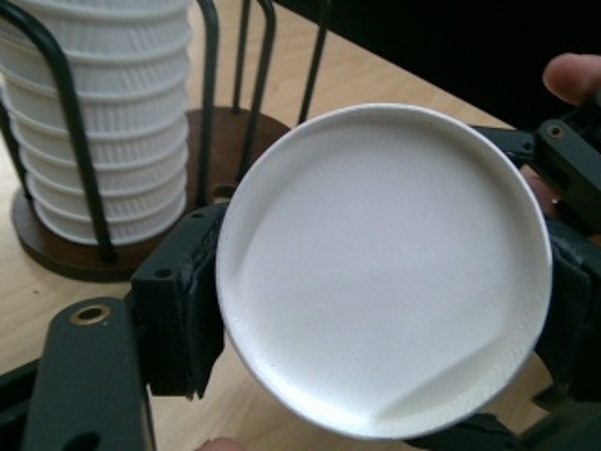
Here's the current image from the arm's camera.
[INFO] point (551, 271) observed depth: 7 centimetres
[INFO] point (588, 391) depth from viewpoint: 7 centimetres
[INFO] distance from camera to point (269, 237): 8 centimetres
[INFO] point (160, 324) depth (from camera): 7 centimetres
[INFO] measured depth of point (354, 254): 8 centimetres
